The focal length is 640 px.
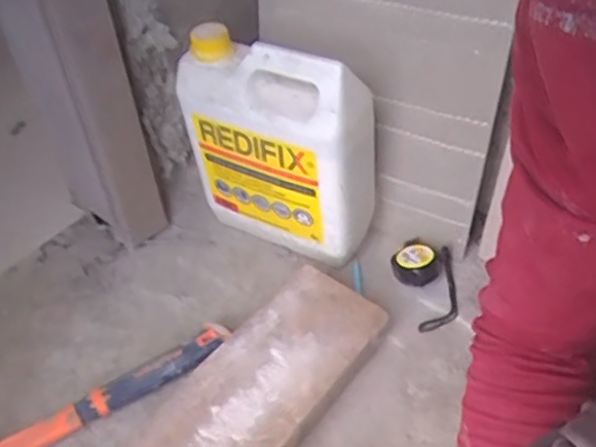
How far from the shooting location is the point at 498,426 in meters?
0.375

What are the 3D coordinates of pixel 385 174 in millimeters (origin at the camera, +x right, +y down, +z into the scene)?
(104, -59, 760)

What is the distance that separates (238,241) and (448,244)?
268 millimetres

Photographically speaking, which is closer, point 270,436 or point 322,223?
point 270,436

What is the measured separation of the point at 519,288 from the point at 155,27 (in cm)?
54.8

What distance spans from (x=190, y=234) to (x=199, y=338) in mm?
204

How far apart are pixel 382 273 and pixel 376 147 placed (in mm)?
156

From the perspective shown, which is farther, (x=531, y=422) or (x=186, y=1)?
(x=186, y=1)

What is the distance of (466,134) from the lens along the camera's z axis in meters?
0.687

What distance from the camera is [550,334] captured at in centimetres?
35.7

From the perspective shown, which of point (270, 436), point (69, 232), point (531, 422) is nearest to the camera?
point (531, 422)

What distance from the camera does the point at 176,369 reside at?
26.54 inches

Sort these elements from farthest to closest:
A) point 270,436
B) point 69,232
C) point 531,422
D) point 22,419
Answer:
1. point 69,232
2. point 22,419
3. point 270,436
4. point 531,422

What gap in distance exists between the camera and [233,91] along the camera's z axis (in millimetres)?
686

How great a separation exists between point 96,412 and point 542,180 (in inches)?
20.03

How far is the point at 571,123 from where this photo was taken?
0.256 meters

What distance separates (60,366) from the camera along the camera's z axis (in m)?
0.707

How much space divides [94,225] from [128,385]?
11.15 inches

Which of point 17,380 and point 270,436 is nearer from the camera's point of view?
point 270,436

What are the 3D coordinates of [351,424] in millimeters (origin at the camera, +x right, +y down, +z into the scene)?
(54, 201, 638)

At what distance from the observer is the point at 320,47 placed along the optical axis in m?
0.736

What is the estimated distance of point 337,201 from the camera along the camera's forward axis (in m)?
0.694

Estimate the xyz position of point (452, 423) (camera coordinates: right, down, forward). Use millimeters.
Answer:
(152, 197, 628)
